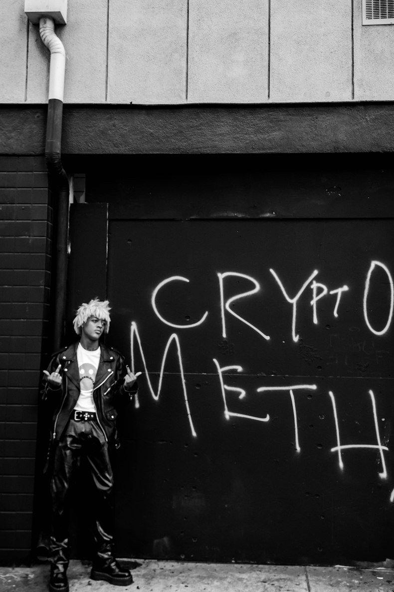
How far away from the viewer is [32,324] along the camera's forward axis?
4302 mm

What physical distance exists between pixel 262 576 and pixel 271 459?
2.87ft

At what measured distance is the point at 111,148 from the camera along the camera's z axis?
14.6 ft

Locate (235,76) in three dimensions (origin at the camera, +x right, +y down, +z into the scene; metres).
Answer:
(0.32, -1.82, 4.39)

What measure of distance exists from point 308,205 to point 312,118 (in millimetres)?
700

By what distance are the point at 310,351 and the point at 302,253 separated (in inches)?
32.9

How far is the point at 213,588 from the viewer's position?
12.4ft

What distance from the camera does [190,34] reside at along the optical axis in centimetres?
443

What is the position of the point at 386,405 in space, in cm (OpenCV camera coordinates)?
(156, 90, 424)

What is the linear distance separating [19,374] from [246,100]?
115 inches

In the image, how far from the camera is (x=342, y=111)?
14.2 ft

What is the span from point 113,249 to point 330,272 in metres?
1.88

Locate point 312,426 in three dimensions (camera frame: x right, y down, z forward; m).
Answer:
(0.96, 1.07, 4.27)

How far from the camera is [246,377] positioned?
14.3 ft

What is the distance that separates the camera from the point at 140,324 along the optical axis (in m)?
4.48

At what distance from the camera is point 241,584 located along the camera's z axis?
3833 millimetres

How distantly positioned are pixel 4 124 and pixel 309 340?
10.3 feet

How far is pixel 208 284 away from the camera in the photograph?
4473 millimetres
